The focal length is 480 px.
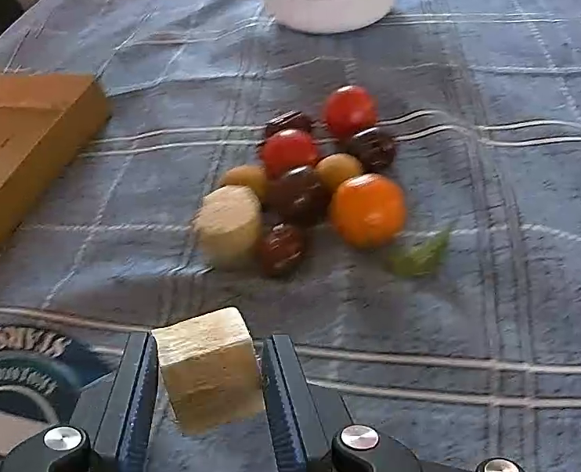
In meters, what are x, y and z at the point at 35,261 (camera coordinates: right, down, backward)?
(-0.158, 0.017, -0.271)

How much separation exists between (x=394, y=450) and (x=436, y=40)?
34.2 cm

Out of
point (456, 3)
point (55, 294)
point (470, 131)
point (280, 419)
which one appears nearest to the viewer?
point (280, 419)

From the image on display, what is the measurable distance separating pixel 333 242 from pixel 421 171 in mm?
68

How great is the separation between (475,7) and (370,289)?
300 mm

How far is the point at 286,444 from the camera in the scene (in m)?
0.08

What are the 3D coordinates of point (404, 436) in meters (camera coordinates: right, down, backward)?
(0.047, 0.077, -0.175)

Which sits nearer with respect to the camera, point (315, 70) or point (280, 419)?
point (280, 419)

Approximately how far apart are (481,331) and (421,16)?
0.945 feet

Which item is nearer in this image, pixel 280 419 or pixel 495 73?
pixel 280 419

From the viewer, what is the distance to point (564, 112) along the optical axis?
0.27 metres

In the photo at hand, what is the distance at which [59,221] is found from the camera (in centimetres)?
29.1

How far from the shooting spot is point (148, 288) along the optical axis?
0.784 feet

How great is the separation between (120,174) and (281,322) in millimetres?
165

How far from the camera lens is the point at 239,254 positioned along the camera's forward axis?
0.23m

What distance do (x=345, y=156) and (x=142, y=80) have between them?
8.60 inches

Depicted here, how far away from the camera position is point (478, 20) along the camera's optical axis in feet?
1.17

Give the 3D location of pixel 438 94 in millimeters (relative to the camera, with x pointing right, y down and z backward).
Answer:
(101, -92, -302)

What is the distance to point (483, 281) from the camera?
21.2 cm

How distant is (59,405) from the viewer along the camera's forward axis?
0.669 ft

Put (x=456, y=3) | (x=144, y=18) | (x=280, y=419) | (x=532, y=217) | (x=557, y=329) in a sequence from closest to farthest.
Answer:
(x=280, y=419) < (x=557, y=329) < (x=532, y=217) < (x=456, y=3) < (x=144, y=18)

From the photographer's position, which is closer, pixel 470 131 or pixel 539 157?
pixel 539 157

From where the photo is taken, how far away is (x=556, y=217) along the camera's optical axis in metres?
0.22
